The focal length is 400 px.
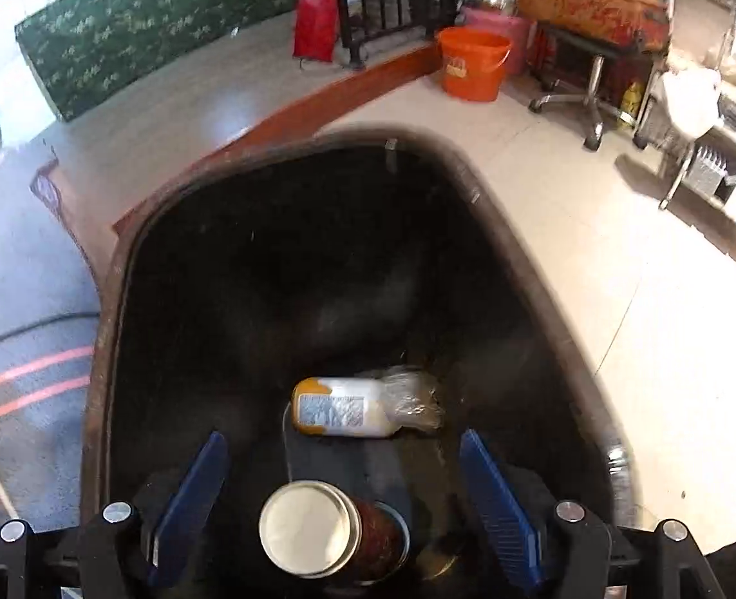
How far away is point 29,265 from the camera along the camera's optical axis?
0.152m

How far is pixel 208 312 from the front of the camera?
0.949 feet

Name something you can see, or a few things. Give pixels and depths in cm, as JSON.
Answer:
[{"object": "pale tiled floor", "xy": [686, 329], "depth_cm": 77.7}]

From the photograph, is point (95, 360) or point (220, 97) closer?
point (95, 360)

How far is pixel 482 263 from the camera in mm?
191

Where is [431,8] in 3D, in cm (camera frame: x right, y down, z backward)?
(31.6, -139.1, -150.2)

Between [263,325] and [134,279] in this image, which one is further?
[263,325]

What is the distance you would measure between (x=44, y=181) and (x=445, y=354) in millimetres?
320

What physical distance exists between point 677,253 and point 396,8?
140.9 cm

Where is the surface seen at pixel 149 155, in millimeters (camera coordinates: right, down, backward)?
(-739, -512, -1159)

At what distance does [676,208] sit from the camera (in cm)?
103.5

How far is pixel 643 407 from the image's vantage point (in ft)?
2.244

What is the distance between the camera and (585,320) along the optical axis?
32.25 inches

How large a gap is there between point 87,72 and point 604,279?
254.0cm

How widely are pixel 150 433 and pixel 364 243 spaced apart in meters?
0.201

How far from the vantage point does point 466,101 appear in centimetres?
142.8

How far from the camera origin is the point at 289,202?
0.271 metres

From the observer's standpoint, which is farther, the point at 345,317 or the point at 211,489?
the point at 345,317
